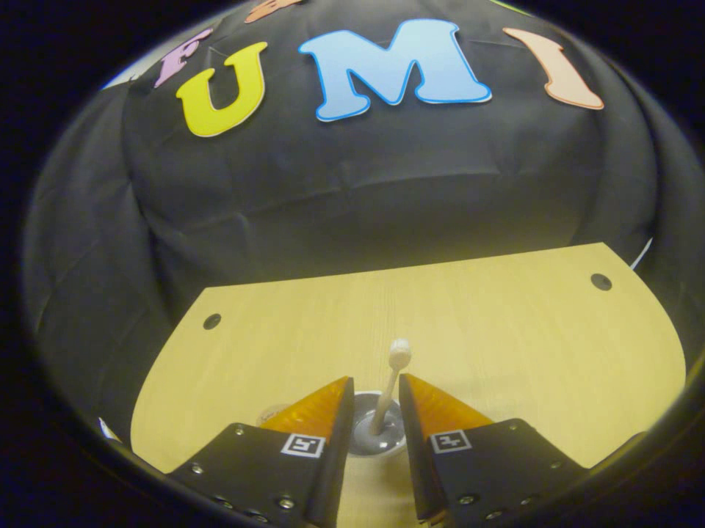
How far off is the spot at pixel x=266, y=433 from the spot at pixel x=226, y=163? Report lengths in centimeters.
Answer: 65.2 cm
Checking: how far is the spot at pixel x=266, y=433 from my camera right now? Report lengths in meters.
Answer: 0.067 m
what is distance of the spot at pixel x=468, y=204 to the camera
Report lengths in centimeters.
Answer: 42.5 cm
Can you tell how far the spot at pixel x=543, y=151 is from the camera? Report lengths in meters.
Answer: 0.306 m
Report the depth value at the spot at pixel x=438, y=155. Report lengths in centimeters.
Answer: 38.6 cm
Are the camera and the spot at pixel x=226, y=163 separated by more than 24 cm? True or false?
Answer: true
